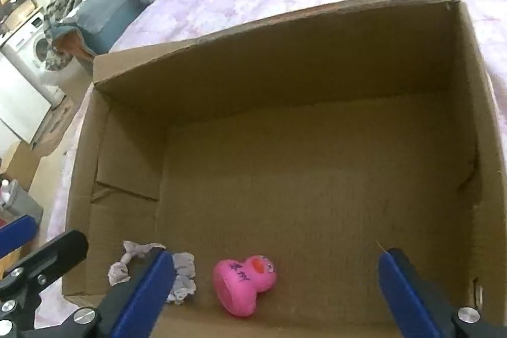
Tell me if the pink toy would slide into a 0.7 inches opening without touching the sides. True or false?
false
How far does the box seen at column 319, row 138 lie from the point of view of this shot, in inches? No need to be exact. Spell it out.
ten inches
